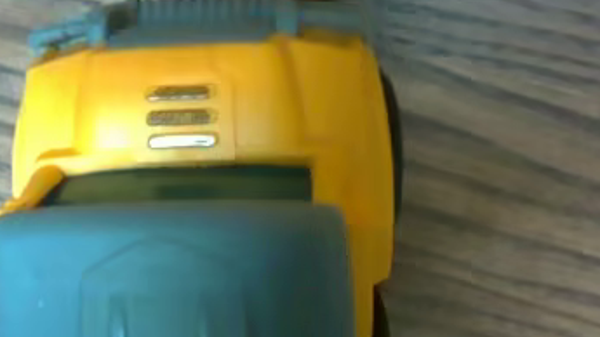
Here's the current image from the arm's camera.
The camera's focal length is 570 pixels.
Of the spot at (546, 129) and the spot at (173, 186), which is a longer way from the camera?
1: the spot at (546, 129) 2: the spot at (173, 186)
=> 1: the spot at (546, 129)
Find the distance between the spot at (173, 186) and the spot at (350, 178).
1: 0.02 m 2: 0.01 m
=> 1: 0.02 m
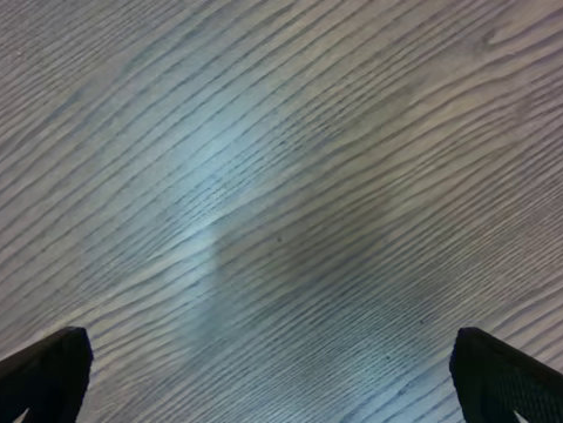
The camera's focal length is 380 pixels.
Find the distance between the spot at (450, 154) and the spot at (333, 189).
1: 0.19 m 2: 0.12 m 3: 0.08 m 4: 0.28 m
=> 3: 0.08 m
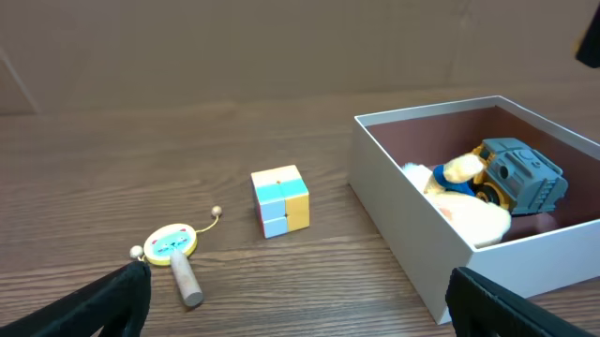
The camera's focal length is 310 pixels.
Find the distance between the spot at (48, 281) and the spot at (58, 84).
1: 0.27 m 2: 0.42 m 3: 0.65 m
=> 2: 0.42 m
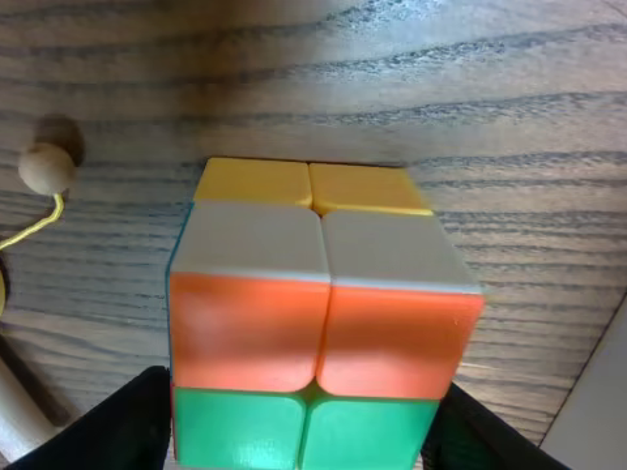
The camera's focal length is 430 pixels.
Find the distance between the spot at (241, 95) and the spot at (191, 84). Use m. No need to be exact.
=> 0.01 m
